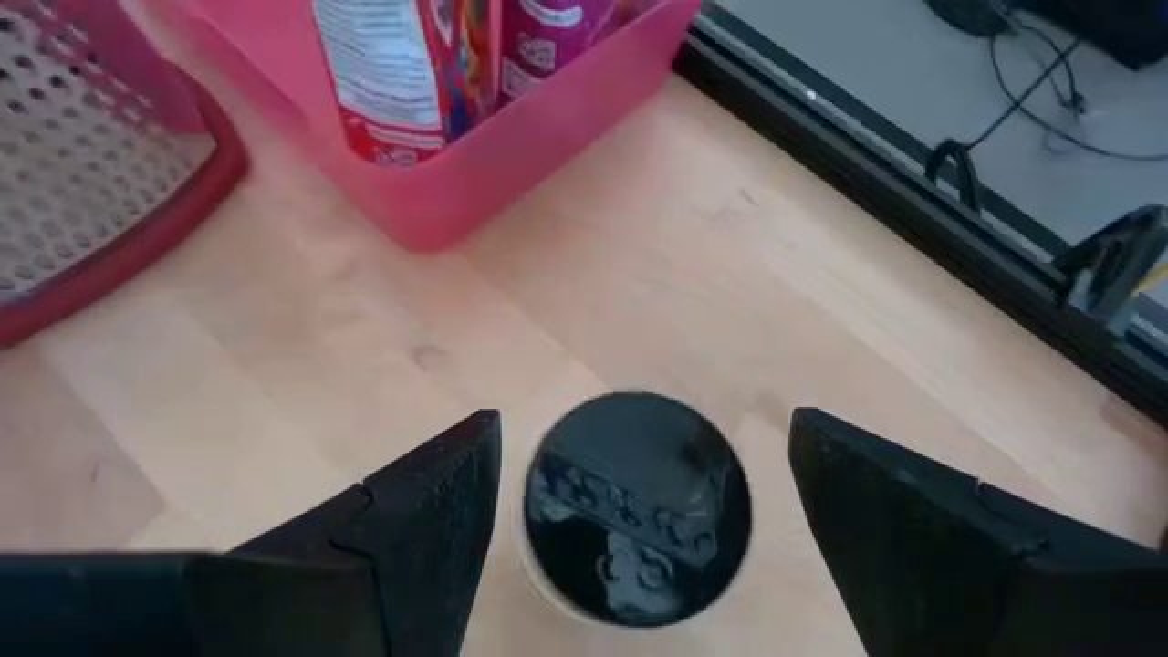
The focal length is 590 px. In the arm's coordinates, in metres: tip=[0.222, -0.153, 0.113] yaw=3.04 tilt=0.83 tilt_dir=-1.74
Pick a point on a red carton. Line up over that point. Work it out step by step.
Red carton: at (407, 46)
Spot straight below the gripper: (593, 531)
Gap right in the image ~ -0.064 m
Gap up in the image ~ 0.122 m
Image right, in the arm's axes = (cos(yaw), sin(yaw)) = (cos(3.04), sin(3.04)) = (-0.995, 0.101)
Image up, in the arm's axes = (-sin(yaw), cos(yaw)) = (-0.101, -0.995)
Move = gap right * image right + gap up * image up = -0.064 * (-0.995, 0.101) + 0.122 * (-0.101, -0.995) = (0.051, -0.128) m
Goal = tip + move = (0.222, -0.153) + (0.051, -0.128) = (0.273, -0.281) m
Length of the move = sqrt(0.051**2 + (-0.128)**2) = 0.138 m
Lined up to begin with (within 0.02 m)? 0.138 >= 0.02, so no
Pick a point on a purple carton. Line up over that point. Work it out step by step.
Purple carton: at (553, 28)
Spot straight below the gripper: (593, 531)
Gap right in the image ~ -0.021 m
Gap up in the image ~ 0.173 m
Image right, in the arm's axes = (cos(yaw), sin(yaw)) = (cos(3.04), sin(3.04)) = (-0.995, 0.101)
Image up, in the arm's axes = (-sin(yaw), cos(yaw)) = (-0.101, -0.995)
Move = gap right * image right + gap up * image up = -0.021 * (-0.995, 0.101) + 0.173 * (-0.101, -0.995) = (0.003, -0.174) m
Goal = tip + move = (0.222, -0.153) + (0.003, -0.174) = (0.225, -0.327) m
Length of the move = sqrt(0.003**2 + (-0.174)**2) = 0.174 m
Lined up to begin with (within 0.02 m)? 0.174 >= 0.02, so no
